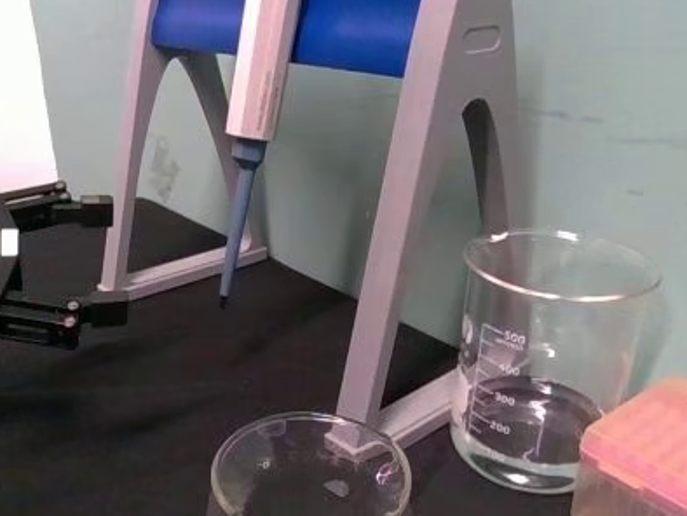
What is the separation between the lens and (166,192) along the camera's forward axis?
2.583 feet

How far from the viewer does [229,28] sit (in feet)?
1.462

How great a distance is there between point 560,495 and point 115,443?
0.246 m

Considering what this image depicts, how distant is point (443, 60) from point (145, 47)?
27.5 centimetres

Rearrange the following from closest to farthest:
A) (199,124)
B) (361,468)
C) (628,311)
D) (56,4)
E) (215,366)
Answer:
(361,468), (628,311), (215,366), (199,124), (56,4)

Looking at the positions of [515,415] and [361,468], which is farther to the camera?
[515,415]

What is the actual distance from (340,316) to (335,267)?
0.060 m

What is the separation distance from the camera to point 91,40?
0.836 m

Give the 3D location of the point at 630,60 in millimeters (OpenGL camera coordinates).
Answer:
(146, 101, -373)

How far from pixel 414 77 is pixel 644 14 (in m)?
0.125

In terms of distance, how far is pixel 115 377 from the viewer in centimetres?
44.9

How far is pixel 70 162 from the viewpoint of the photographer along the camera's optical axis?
986mm

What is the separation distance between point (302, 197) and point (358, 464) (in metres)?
0.458

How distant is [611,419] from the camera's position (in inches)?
13.38

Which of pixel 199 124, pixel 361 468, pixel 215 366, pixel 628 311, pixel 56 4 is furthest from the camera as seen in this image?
pixel 56 4

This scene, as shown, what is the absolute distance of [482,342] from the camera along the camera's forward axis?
1.155 ft

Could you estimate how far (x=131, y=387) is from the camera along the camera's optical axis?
1.439 ft

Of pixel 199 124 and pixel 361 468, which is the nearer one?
pixel 361 468

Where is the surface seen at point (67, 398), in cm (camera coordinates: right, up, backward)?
(-17.8, -9.0, -42.2)

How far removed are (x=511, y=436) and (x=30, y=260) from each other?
19.26 inches

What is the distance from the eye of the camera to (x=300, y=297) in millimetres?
577

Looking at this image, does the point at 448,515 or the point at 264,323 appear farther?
the point at 264,323

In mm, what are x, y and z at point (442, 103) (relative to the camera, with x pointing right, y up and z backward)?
(45, 72, -332)
